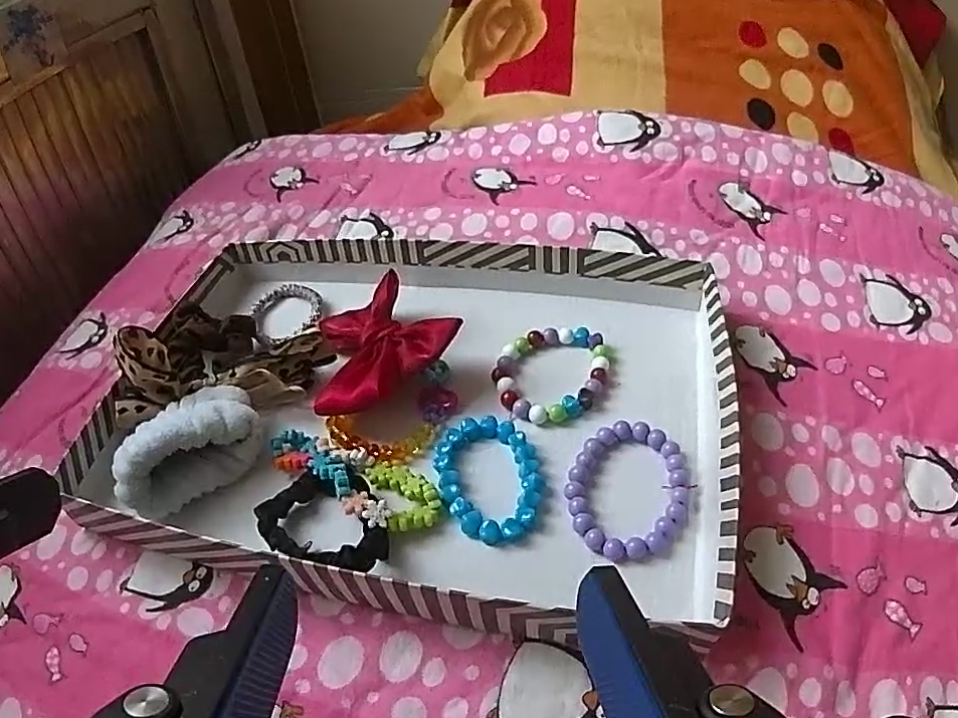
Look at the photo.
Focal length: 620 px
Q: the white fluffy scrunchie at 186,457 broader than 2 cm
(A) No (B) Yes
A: B
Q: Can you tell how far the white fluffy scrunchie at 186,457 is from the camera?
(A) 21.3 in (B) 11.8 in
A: B
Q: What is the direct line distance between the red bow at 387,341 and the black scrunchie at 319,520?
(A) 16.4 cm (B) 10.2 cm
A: B
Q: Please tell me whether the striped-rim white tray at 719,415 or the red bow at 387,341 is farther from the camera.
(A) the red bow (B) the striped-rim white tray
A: A
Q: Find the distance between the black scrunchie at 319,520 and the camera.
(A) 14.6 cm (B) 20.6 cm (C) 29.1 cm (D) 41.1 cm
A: C
